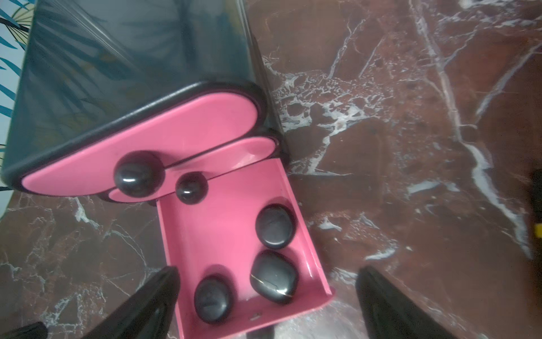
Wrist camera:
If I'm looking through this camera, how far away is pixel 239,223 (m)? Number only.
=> 0.252
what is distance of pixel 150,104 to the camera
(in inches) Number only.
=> 4.0
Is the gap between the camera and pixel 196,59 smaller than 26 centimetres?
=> Yes.
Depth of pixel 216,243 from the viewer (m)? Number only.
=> 0.253
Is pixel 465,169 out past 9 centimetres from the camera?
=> Yes.
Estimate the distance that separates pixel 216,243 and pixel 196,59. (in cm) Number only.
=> 21.4
